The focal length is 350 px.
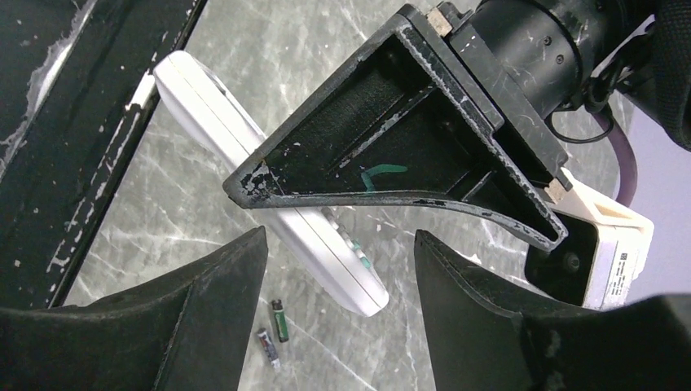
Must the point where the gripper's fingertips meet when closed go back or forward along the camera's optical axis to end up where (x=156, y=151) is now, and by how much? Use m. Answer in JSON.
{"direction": "forward", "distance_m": 0.156}

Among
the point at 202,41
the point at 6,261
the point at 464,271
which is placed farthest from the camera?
the point at 202,41

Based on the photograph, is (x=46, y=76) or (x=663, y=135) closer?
(x=46, y=76)

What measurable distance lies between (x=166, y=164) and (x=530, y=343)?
0.323 meters

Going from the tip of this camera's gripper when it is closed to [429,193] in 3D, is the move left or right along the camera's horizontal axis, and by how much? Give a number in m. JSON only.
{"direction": "right", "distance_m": 0.035}

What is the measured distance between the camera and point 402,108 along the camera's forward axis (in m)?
0.116

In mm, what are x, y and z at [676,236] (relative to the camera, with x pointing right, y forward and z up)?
(505, 544, -67)

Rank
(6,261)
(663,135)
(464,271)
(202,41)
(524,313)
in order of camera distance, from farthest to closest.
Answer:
(663,135)
(202,41)
(6,261)
(464,271)
(524,313)

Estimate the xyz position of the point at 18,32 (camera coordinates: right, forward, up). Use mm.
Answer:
(-246, 258, 118)

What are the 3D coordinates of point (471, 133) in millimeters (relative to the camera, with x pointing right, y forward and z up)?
(40, 118, 20)

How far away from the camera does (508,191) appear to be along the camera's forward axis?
12.8 cm

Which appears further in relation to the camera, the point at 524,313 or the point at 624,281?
the point at 624,281

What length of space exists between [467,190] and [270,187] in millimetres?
70

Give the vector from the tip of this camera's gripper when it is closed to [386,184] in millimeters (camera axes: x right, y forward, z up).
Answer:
(19, -18, 22)

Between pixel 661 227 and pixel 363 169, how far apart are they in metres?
0.663

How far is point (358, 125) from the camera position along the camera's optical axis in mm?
125

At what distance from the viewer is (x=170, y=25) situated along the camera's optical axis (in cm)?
30.7

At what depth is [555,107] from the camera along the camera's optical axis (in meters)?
0.155

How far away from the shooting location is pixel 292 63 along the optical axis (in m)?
0.359

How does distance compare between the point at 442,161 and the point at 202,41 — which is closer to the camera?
the point at 442,161

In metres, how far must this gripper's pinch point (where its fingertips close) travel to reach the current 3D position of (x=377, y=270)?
0.274

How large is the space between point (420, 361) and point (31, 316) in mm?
466

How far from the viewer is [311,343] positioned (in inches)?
14.84

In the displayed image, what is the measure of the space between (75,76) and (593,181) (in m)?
0.721

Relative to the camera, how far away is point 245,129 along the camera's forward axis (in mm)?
129

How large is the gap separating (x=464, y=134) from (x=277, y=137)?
0.212ft

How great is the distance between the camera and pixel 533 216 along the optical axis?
0.128m
